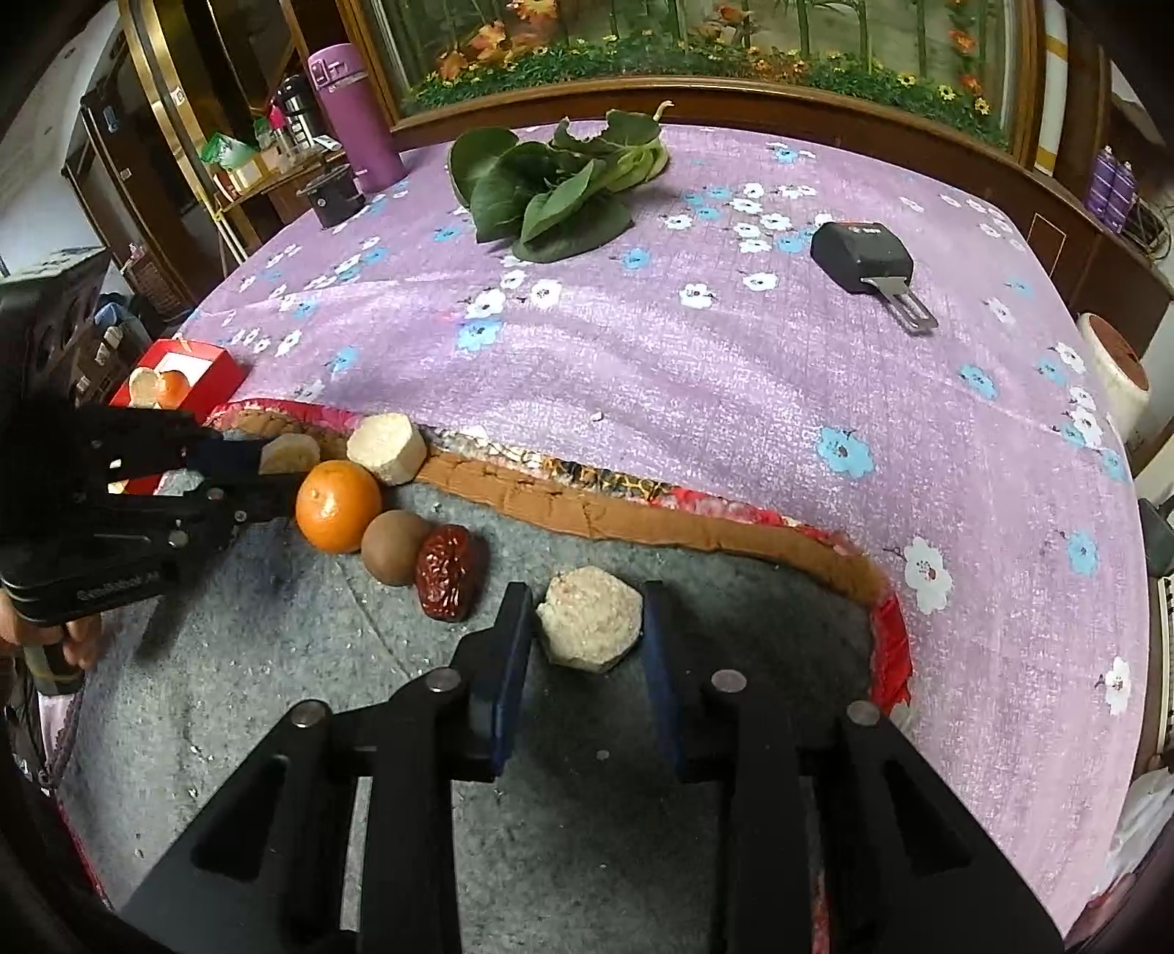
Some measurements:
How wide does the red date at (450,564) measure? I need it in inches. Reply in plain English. Measured across, the red date at (450,564) comes to 0.8 inches.
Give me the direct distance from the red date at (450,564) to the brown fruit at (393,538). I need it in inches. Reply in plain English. The red date at (450,564) and the brown fruit at (393,538) sit about 0.8 inches from each other.
